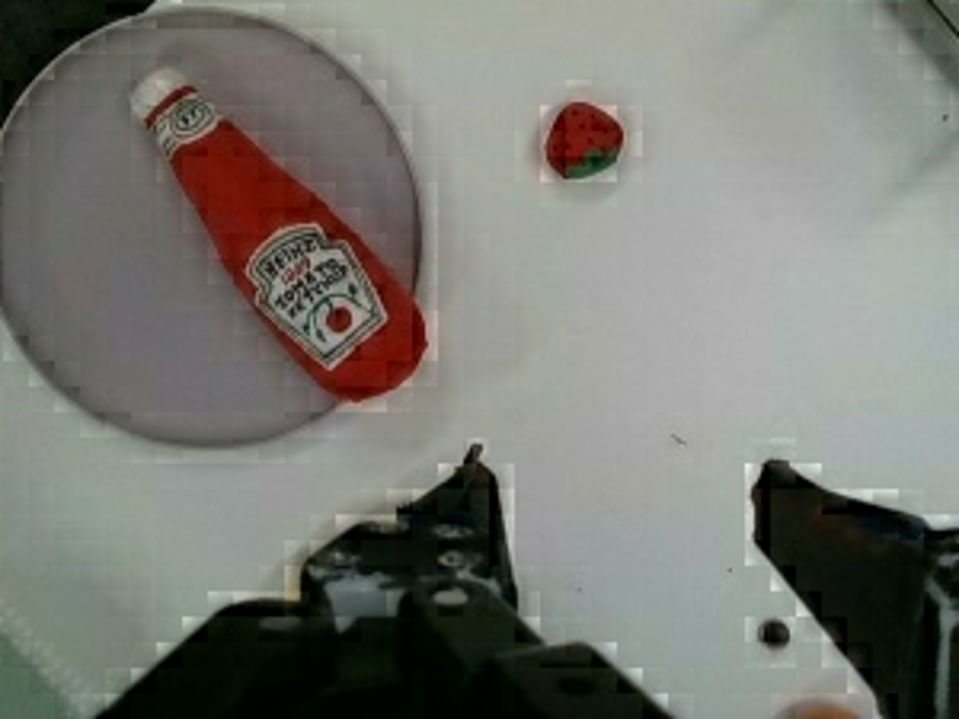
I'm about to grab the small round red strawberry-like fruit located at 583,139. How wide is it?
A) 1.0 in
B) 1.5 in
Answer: B)
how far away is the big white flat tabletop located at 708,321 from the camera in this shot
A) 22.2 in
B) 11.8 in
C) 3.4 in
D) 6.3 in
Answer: A)
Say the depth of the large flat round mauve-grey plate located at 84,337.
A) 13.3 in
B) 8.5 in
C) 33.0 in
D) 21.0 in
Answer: D)
